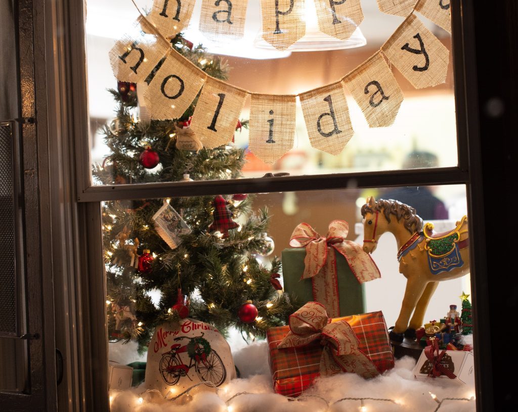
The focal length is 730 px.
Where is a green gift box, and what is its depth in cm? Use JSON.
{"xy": [306, 285], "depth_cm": 177.1}
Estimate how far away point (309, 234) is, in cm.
176.3
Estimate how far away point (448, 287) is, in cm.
168.9
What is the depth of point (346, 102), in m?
1.698
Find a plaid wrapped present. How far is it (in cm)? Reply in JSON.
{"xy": [337, 346], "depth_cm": 171.3}
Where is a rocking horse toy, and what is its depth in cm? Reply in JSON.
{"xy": [416, 256], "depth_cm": 171.4}
